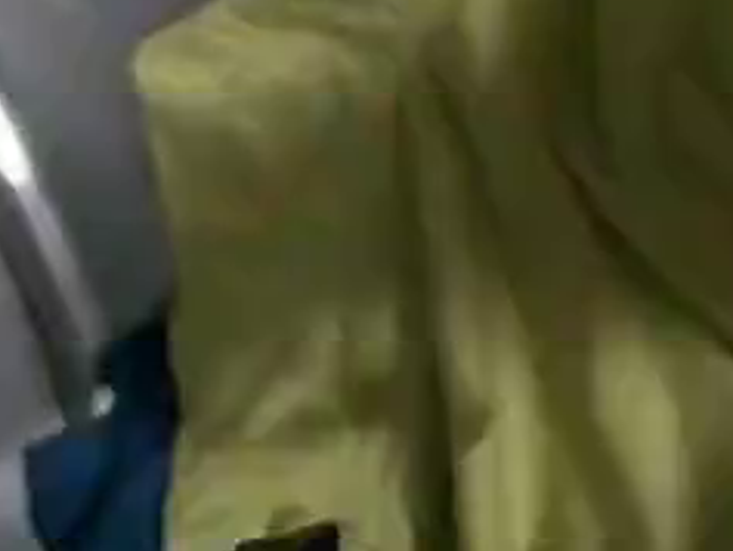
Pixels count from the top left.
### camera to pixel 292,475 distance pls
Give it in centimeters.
47.5 centimeters

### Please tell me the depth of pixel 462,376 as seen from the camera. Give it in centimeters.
41.4 centimeters

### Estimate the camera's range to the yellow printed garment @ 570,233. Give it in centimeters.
40.0 centimeters

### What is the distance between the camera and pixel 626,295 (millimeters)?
389 millimeters

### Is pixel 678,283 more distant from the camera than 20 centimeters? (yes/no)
yes

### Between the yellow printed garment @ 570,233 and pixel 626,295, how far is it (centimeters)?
3.3 centimeters

